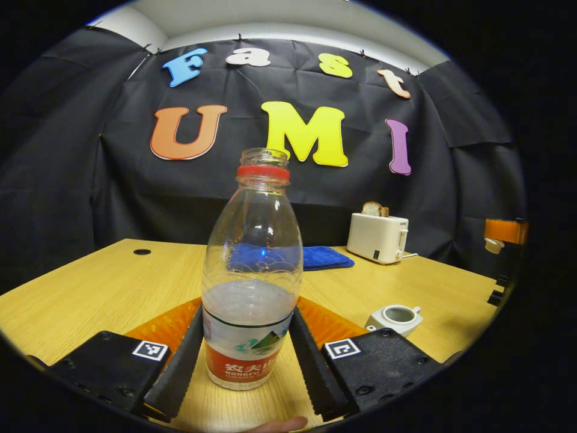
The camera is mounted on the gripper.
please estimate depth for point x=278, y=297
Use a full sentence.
Point x=278, y=297 sits 95 millimeters from the camera.

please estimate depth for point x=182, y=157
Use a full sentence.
Point x=182, y=157 sits 559 millimeters from the camera.

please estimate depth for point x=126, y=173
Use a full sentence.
Point x=126, y=173 sits 493 millimeters from the camera.

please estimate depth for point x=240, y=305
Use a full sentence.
Point x=240, y=305 sits 87 millimeters from the camera.

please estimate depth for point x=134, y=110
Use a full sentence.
Point x=134, y=110 sits 483 millimeters from the camera.

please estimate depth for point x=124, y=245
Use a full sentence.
Point x=124, y=245 sits 422 millimeters from the camera.

